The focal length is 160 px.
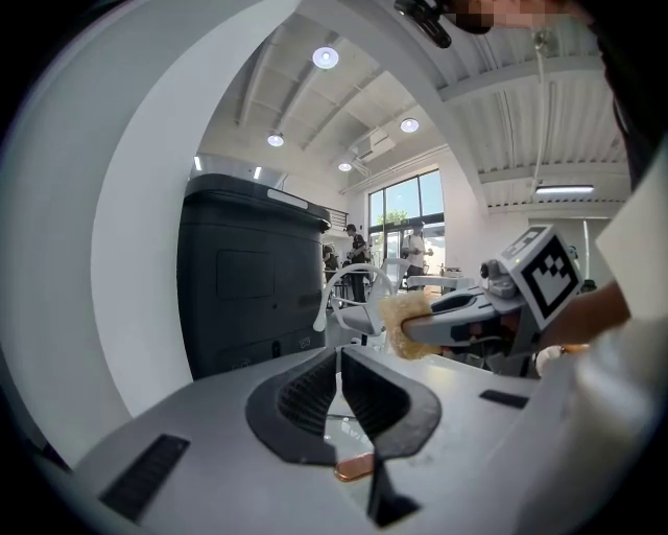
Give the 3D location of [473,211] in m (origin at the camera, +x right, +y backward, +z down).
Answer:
(4.046, -3.575, -1.629)

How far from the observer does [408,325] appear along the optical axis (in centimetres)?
16.2

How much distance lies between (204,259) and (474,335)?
0.497m

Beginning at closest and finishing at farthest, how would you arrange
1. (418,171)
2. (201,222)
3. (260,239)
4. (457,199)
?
(201,222), (260,239), (457,199), (418,171)

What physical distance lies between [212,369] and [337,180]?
8.205 meters

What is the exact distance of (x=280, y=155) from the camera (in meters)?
5.370

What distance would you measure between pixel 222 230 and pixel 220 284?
13.5 cm

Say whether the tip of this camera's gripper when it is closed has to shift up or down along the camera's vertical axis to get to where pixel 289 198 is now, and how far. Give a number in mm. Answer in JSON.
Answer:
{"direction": "up", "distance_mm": 248}

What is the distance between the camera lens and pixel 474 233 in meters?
3.607

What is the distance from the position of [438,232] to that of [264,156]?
703.4 cm

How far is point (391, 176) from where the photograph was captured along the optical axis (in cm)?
594.6

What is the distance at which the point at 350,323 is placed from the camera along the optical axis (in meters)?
1.203

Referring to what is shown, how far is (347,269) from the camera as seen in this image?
15.58 inches

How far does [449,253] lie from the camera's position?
13.862 ft

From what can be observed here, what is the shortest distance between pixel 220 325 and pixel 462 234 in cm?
553.8

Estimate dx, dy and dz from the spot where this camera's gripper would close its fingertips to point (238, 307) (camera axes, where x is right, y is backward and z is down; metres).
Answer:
(-0.264, -0.256, 0.054)

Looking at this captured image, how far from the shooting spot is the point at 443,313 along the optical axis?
0.478 feet

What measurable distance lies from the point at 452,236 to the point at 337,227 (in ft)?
17.141

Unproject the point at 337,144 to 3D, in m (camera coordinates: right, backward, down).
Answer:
(0.078, -5.551, -5.109)

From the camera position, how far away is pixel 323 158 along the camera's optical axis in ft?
20.917

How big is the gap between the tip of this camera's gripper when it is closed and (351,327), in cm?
116.3

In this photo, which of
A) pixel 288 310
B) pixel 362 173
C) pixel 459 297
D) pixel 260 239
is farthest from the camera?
pixel 362 173

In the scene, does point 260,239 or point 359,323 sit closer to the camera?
point 260,239

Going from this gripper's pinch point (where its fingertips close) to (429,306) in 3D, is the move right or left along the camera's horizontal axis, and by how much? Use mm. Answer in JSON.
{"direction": "right", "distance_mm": 103}

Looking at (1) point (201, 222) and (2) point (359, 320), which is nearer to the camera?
(1) point (201, 222)

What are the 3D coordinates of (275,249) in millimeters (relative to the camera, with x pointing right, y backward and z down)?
(-181, -445, -53)

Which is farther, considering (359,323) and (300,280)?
(359,323)
